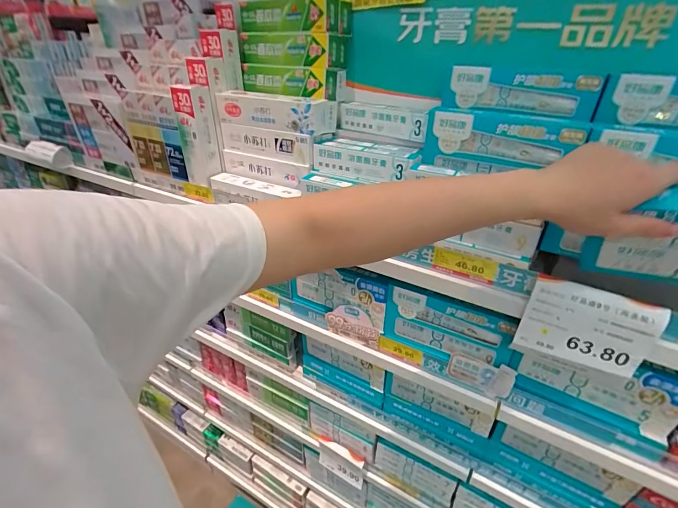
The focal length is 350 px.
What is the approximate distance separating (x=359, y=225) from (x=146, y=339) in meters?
0.224

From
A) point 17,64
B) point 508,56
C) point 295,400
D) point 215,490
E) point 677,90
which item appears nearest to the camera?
point 677,90

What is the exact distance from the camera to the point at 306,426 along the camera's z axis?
1.009 meters

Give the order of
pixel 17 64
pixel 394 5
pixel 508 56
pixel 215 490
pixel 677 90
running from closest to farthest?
pixel 677 90
pixel 508 56
pixel 394 5
pixel 17 64
pixel 215 490

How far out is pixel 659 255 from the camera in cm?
38.8

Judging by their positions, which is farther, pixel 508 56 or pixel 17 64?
pixel 17 64

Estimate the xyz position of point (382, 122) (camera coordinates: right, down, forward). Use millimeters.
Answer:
(83, -249, 662)

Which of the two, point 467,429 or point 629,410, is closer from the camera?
point 629,410

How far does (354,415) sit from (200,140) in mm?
710

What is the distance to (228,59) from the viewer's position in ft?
2.389

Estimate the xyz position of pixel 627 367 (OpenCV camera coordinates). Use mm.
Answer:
(374, 147, 452)

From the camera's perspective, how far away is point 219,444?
1.342 m

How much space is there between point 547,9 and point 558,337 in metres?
0.502

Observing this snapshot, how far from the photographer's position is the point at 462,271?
53.1 cm

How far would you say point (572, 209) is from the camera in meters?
0.360

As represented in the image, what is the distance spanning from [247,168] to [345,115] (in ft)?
0.769

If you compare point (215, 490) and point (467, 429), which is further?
point (215, 490)

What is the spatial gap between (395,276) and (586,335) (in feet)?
0.893

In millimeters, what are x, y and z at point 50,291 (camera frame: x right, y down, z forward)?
(-169, 22, 204)

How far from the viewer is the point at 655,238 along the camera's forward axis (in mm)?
371

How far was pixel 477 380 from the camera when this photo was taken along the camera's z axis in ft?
2.009

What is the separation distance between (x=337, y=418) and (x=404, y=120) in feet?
2.471

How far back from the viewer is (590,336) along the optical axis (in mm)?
459
